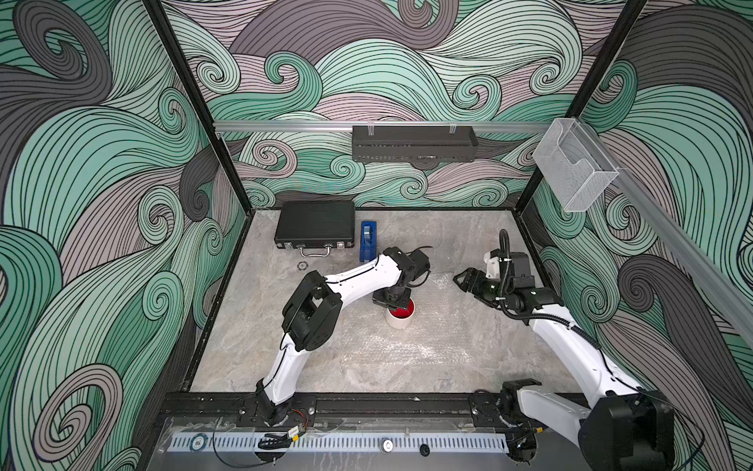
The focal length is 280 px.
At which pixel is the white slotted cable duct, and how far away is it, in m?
(303, 443), 0.708 m
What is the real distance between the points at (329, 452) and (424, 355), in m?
0.346
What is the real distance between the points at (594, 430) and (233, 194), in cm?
124.5
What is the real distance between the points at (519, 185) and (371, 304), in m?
0.791
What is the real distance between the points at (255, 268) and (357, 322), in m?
0.435
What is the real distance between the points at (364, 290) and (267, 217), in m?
0.777
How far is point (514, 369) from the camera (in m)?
0.822
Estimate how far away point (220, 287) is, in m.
1.053
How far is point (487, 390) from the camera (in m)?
0.776
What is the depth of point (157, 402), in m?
0.749
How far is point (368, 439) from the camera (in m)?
0.714
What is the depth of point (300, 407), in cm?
75.4
